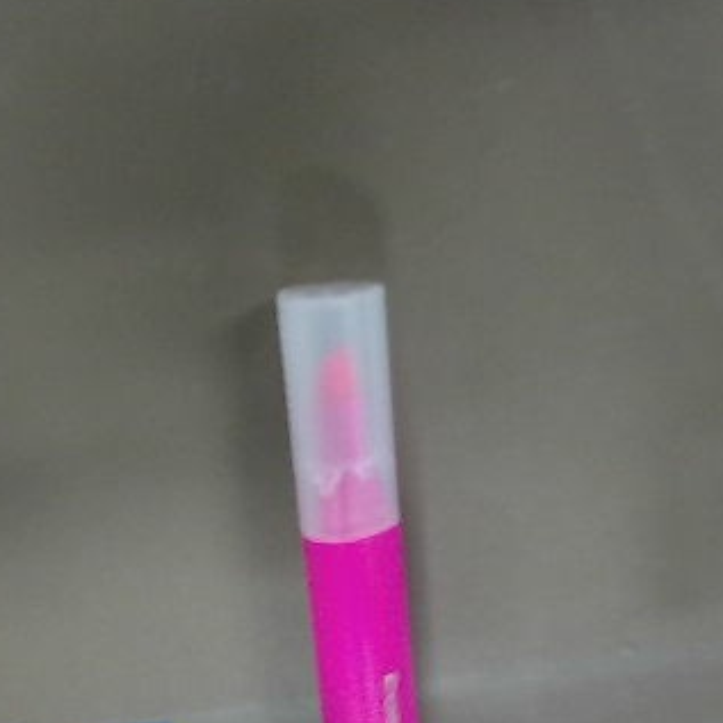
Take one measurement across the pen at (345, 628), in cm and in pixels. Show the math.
Actual size ≈ 1.6 cm
Endpoints: (310, 631), (410, 623)
Apparent size = √((410 - 310)² + (631 - 623)²) = 100 px
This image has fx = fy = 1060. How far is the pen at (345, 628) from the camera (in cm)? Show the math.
Depth = focal length · actual size / apparent size = 1060 · 1.6 / 100 = 17.0 cm
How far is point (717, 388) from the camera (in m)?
0.158
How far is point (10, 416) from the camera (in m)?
0.167
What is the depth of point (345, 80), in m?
0.149
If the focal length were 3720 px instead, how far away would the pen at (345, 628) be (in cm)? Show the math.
Depth = focal length · actual size / apparent size = 3720 · 1.6 / 100 = 59.5 cm
